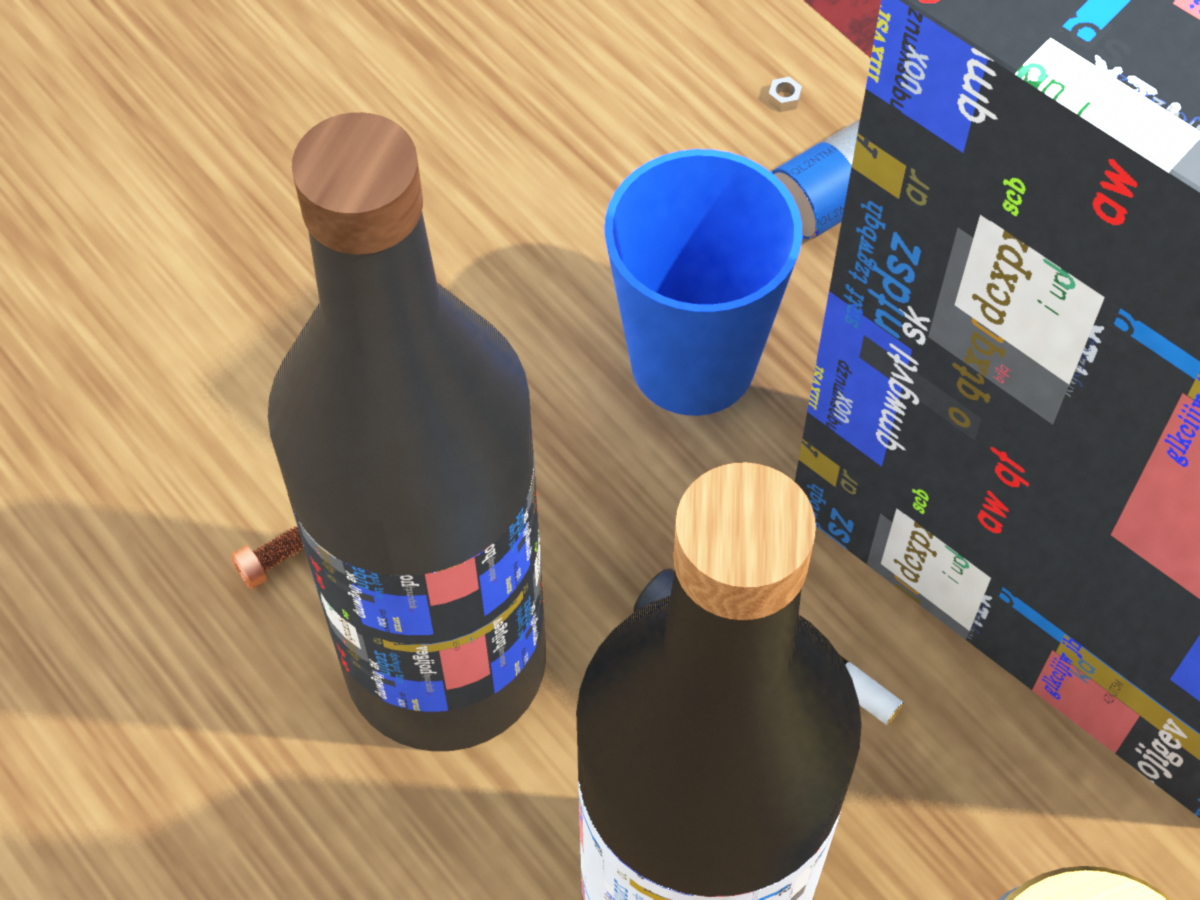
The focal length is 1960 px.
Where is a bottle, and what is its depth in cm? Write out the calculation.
Pixel: (718, 713)
Opposite edges: (582, 681), (852, 681)
Span in pixels = 852 - 582 = 270 px
Real span ≈ 7.1 cm
Depth = focal length * real span / span in pixels = 1960 * 7.1 / 270 = 51.5 cm
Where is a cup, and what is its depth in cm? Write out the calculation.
Pixel: (700, 256)
Opposite edges: (643, 392), (731, 153)
Span in pixels = sqrt((731 - 643)^2 + (392 - 153)^2) = 255 px
Real span ≈ 10.3 cm
Depth = focal length * real span / span in pixels = 1960 * 10.3 / 255 = 79.2 cm
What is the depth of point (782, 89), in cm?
85.9
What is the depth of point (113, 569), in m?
0.75
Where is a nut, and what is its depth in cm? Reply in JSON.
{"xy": [784, 87], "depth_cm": 85.8}
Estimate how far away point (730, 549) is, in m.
0.42
